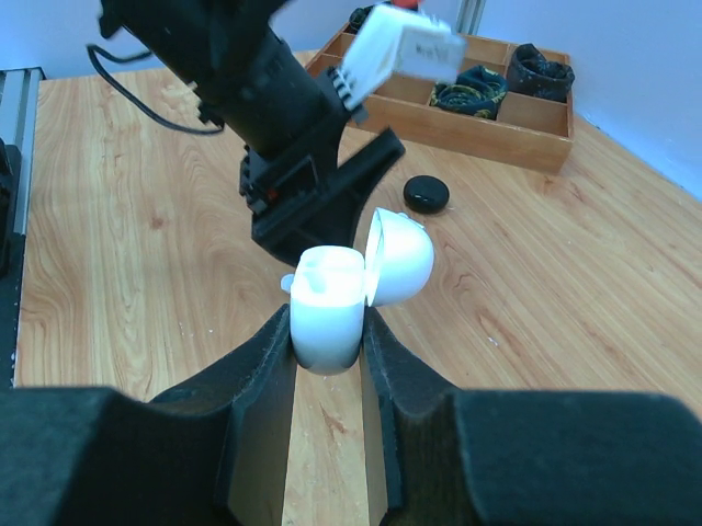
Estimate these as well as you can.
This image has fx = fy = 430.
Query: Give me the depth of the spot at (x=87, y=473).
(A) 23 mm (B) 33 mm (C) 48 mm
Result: B
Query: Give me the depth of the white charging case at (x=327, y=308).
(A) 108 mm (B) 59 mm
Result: A
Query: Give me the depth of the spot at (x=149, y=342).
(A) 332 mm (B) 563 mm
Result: A
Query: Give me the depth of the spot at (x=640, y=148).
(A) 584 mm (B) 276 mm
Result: A
